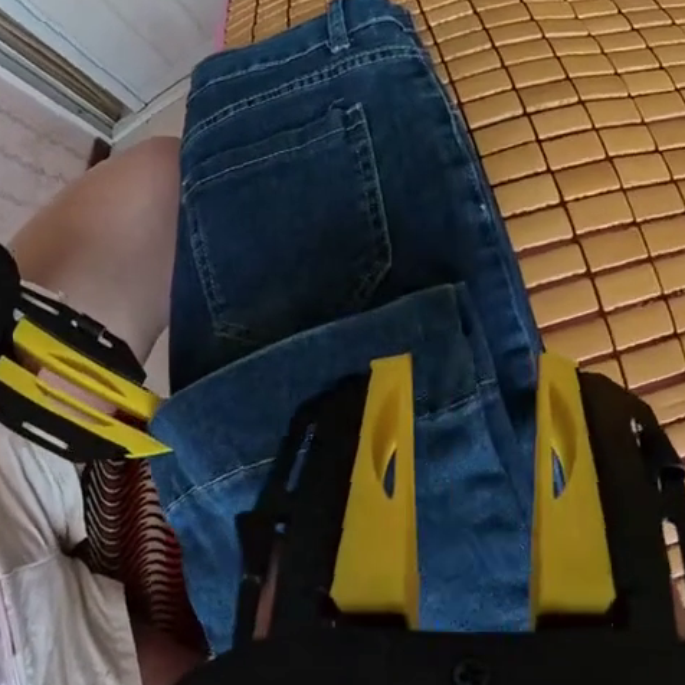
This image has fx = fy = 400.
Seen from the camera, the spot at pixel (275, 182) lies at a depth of 251 millimetres.
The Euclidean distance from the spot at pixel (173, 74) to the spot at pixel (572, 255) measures 1588 millimetres.
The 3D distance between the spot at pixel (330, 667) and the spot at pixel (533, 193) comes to 251 millimetres.
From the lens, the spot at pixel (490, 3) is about 254 millimetres away.
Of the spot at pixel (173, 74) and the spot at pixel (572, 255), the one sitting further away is the spot at pixel (173, 74).
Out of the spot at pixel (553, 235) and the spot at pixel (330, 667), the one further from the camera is the spot at pixel (553, 235).
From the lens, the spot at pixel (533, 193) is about 218 millimetres away.
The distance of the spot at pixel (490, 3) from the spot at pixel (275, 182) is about 238 millimetres.
